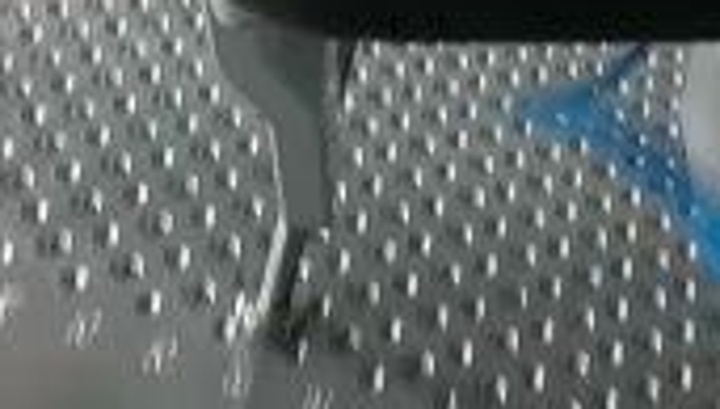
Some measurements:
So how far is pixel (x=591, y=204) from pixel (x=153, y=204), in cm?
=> Approximately 14.2 cm
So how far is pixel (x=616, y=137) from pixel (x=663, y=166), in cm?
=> Approximately 2.0 cm
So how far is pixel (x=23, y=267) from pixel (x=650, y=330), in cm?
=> Approximately 17.2 cm
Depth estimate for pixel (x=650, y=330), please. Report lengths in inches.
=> Approximately 14.3 in
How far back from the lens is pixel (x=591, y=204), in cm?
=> Approximately 41.1 cm
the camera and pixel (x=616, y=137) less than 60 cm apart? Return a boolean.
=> True
